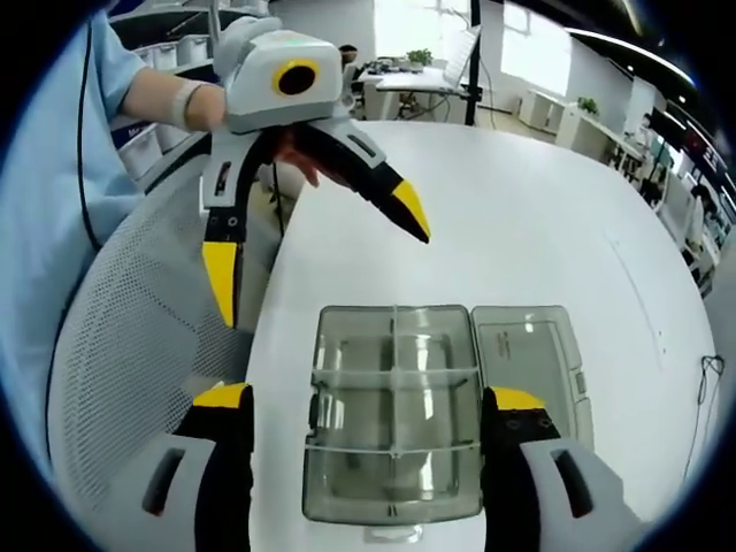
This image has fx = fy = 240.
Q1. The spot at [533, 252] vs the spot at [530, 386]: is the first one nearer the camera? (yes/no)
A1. No

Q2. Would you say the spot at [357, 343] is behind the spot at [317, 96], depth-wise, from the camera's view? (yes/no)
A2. Yes

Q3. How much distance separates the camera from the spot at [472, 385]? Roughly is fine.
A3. 0.15 m from the camera.

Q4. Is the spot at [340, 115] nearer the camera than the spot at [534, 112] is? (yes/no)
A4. Yes

